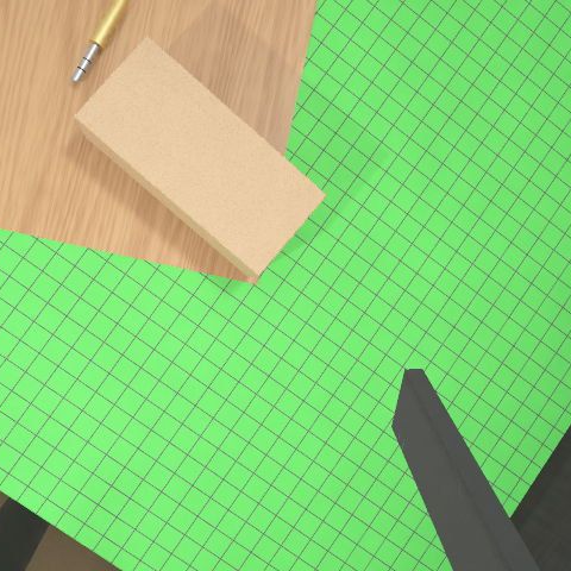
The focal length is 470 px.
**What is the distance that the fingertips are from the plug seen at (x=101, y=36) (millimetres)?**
298 mm.

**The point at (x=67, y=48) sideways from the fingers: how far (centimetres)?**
9.3 cm left.

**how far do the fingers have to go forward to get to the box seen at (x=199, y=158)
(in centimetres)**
21.2 cm.

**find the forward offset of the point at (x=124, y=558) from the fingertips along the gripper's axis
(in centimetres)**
10.7 cm.

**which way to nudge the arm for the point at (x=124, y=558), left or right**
Left.

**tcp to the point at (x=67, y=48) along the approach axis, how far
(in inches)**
11.4 in.

